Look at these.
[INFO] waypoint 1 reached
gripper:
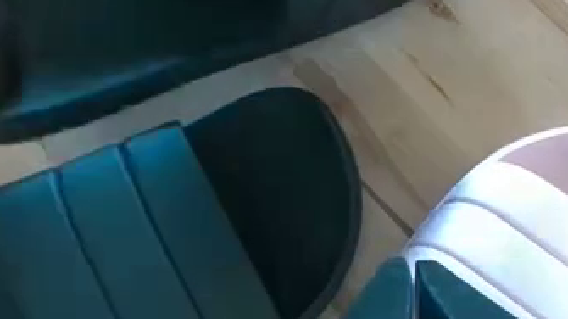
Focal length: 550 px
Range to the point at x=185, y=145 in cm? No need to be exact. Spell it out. twenty centimetres
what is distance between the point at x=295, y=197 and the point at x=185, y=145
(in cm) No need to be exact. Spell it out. four centimetres
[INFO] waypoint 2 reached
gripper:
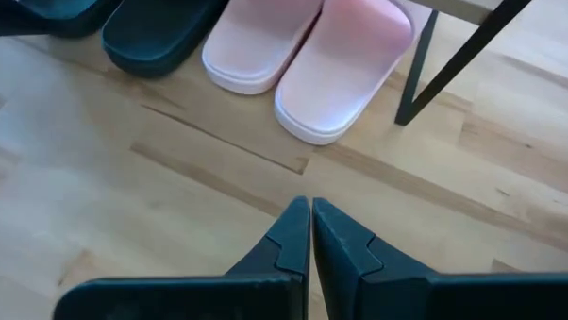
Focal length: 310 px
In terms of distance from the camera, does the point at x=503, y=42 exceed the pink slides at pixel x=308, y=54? yes
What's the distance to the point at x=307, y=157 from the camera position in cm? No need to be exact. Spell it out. twenty-nine centimetres
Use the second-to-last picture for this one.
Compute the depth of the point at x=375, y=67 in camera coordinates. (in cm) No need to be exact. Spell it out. twenty-five centimetres
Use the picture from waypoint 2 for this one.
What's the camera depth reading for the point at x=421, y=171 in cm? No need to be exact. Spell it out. twenty-nine centimetres
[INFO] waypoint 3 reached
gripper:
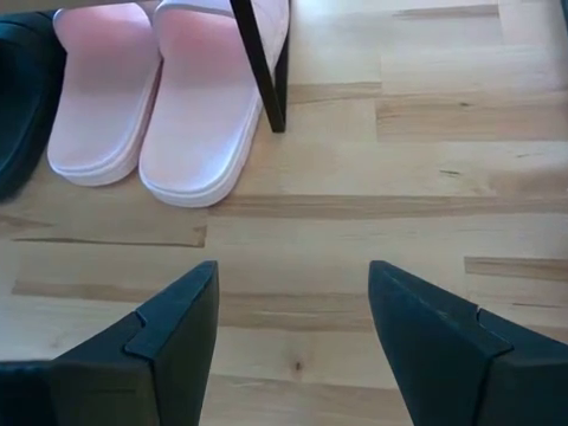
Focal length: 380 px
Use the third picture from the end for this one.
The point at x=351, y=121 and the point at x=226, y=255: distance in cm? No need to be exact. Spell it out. nine centimetres
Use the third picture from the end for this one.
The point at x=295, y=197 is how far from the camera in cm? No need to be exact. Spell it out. twenty-one centimetres
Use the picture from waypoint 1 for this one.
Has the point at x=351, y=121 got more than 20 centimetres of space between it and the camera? yes
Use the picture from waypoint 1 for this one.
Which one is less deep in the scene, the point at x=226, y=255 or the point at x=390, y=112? the point at x=226, y=255
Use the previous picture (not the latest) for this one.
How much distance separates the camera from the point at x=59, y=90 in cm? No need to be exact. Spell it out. thirty centimetres
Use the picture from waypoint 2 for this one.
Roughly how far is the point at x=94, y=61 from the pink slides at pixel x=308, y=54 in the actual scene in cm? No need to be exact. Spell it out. twenty-two centimetres
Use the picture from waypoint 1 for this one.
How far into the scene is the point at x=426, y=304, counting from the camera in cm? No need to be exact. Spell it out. nine centimetres
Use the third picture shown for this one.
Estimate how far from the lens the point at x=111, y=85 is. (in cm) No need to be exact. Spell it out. thirty-two centimetres
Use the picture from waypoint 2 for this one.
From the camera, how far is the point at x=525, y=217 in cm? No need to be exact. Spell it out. twenty-eight centimetres
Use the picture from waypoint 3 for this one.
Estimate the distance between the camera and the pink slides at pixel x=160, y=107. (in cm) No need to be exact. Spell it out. thirty centimetres
